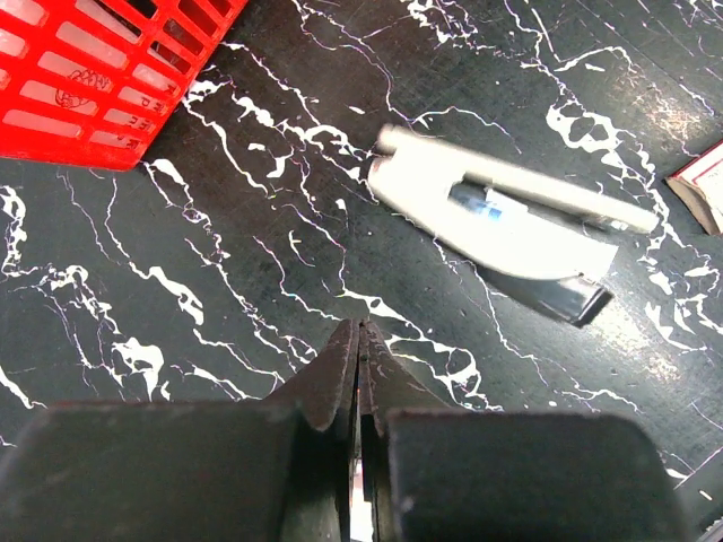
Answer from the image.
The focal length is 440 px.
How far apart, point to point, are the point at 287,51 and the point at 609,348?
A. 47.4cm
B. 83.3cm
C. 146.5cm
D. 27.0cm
D
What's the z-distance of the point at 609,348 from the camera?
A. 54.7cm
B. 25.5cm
B
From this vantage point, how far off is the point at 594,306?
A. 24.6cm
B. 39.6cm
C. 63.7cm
A
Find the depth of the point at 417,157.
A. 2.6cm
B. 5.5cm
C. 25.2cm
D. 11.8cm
C
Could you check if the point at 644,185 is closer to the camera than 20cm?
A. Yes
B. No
B
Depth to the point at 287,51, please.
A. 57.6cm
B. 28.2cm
B
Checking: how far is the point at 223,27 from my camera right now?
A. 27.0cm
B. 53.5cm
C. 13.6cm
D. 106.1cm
A
